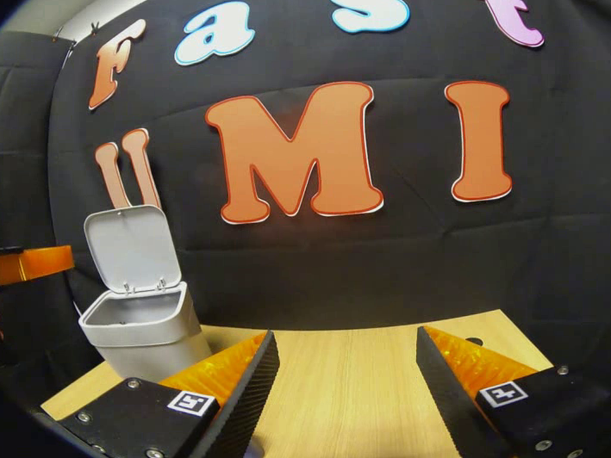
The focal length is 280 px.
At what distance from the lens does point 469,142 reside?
0.494m

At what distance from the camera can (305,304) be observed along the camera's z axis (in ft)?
2.120

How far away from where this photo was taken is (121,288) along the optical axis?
47.3 centimetres

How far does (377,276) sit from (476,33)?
746 mm

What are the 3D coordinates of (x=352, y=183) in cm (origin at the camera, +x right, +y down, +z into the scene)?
(9.4, -10.4, 54.8)

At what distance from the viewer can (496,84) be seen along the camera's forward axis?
0.444 meters

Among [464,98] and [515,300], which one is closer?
[464,98]

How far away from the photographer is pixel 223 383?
0.093 metres

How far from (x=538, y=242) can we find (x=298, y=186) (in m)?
0.635

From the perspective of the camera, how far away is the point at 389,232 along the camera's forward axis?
1.877ft

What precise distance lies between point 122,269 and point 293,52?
2.064 feet

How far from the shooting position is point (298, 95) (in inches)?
20.12

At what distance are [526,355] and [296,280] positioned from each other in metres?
0.569

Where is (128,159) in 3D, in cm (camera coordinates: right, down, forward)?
(-45.9, -18.9, 58.1)

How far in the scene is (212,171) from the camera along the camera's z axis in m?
0.578

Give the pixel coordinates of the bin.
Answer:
[145,324]

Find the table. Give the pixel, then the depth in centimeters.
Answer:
(343, 394), 42.4 centimeters
